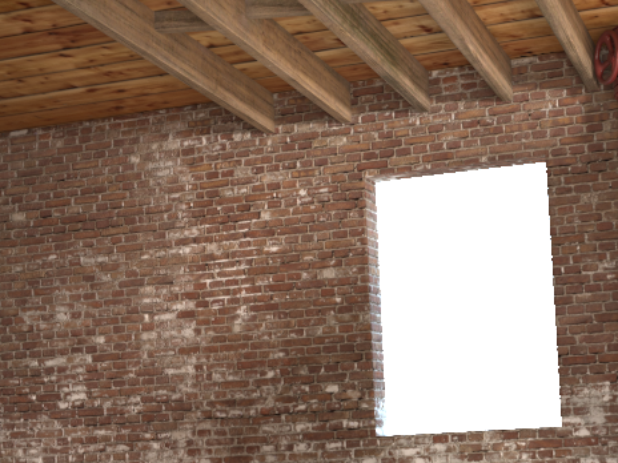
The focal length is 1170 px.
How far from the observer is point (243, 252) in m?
8.56

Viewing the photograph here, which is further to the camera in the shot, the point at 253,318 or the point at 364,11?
the point at 253,318

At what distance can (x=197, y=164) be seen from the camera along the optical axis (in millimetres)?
8818

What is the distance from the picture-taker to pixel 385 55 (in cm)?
737

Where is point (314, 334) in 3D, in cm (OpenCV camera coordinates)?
(5, 72, 825)

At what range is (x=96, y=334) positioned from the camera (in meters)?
8.96

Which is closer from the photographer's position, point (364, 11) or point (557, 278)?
point (364, 11)

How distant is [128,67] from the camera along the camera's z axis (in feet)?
26.6

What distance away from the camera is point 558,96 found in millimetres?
7782

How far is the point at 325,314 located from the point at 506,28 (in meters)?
2.32

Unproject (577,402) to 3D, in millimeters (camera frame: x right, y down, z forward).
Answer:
(1739, 1108, 7434)

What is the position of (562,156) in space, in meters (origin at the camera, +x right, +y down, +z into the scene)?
(1.68, -0.50, 7.72)

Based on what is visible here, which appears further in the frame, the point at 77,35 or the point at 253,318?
the point at 253,318

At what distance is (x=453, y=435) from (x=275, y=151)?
2425 millimetres

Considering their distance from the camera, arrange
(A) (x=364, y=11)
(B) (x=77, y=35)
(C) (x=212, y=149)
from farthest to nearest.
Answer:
(C) (x=212, y=149) → (B) (x=77, y=35) → (A) (x=364, y=11)

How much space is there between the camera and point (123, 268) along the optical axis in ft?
29.3

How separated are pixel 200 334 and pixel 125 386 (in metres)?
0.71

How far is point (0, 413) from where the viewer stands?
920 centimetres

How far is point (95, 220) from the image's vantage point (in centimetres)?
910

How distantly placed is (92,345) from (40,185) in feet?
4.33

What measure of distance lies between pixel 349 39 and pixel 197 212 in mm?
2361

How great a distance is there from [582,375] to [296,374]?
203cm

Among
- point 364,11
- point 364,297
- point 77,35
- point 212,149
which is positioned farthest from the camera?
point 212,149
